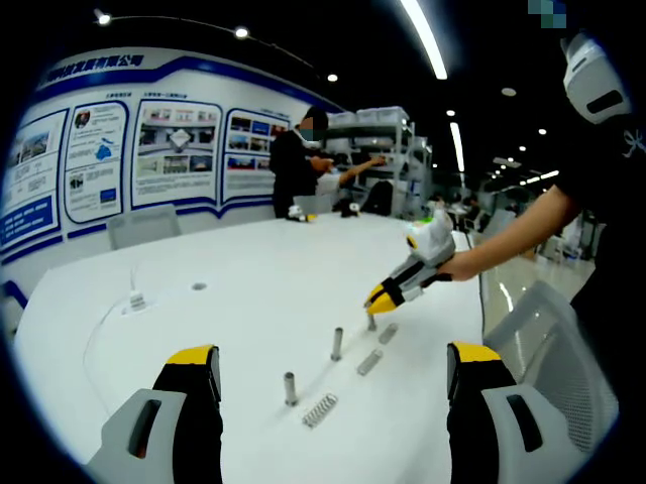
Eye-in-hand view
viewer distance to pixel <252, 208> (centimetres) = 253
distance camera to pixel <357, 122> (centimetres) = 239
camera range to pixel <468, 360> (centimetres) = 7
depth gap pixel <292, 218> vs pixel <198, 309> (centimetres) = 97
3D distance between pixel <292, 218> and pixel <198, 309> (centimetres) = 102
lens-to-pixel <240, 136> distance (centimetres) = 208
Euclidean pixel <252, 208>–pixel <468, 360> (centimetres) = 272
